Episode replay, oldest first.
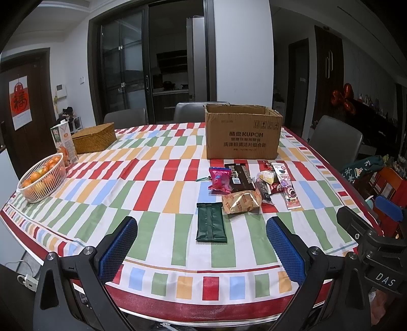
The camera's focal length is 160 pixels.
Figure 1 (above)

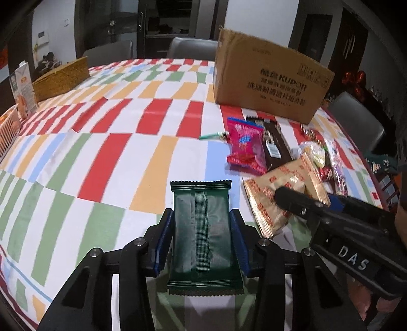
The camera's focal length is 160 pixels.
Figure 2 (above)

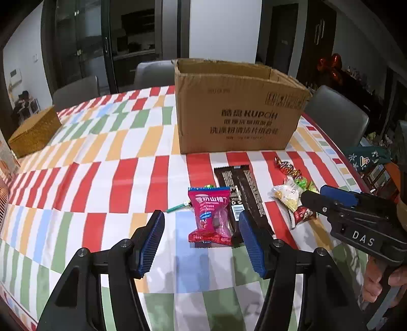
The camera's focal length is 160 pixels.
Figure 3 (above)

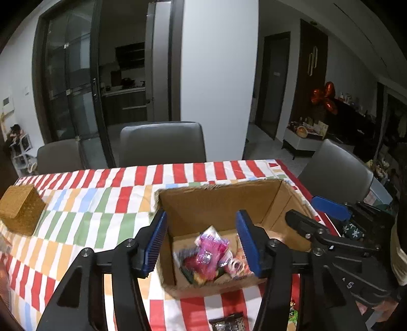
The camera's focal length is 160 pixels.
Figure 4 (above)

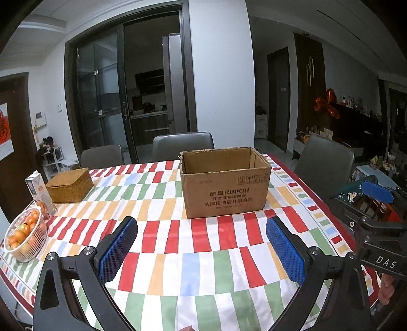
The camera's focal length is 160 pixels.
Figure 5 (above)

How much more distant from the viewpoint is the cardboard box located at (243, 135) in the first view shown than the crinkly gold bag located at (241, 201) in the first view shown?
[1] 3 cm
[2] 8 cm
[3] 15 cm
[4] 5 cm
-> [3] 15 cm
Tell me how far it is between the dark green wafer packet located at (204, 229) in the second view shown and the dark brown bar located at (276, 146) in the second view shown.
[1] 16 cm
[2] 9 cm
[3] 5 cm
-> [1] 16 cm
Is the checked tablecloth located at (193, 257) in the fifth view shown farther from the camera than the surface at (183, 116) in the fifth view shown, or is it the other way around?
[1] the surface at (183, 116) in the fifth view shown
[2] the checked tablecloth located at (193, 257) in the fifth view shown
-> [1] the surface at (183, 116) in the fifth view shown
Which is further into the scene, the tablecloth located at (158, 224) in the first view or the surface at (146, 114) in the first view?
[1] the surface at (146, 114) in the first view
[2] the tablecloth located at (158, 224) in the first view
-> [1] the surface at (146, 114) in the first view
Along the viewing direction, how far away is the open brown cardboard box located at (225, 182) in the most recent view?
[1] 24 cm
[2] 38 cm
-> [2] 38 cm
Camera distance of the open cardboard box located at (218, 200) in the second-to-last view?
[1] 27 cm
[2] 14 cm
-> [1] 27 cm
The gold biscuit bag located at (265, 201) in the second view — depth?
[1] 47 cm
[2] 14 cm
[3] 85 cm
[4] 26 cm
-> [2] 14 cm
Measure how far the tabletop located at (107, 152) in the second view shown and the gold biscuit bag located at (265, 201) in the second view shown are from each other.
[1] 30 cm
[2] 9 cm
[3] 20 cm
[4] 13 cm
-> [3] 20 cm
